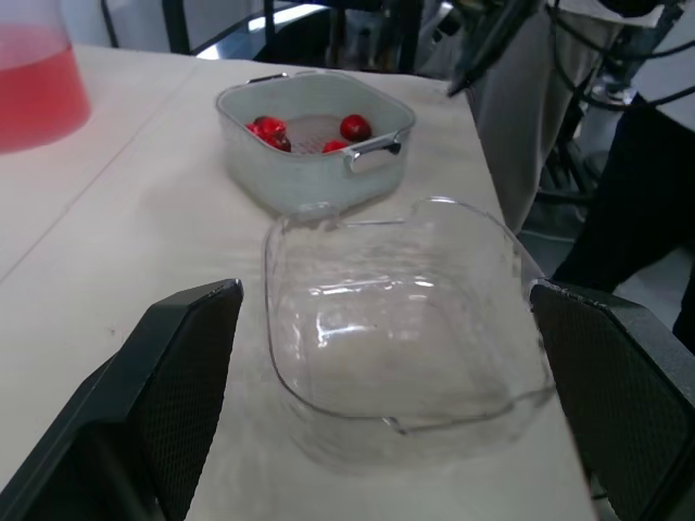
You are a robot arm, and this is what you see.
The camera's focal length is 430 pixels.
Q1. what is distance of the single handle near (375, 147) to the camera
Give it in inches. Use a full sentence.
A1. From the viewpoint of this photo, the single handle near (375, 147) is 14.3 in away.

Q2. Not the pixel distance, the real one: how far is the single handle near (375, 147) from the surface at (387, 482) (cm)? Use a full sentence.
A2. From the single handle near (375, 147) to the surface at (387, 482) it is 25.6 cm.

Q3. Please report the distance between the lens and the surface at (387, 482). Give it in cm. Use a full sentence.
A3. From the viewpoint of this photo, the surface at (387, 482) is 21.9 cm away.

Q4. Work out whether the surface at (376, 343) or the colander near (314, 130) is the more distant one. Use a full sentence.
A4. From the camera's viewpoint, the farther of the surface at (376, 343) and the colander near (314, 130) is the colander near (314, 130).

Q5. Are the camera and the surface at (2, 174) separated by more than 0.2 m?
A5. Yes

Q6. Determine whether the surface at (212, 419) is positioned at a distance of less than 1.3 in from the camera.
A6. No

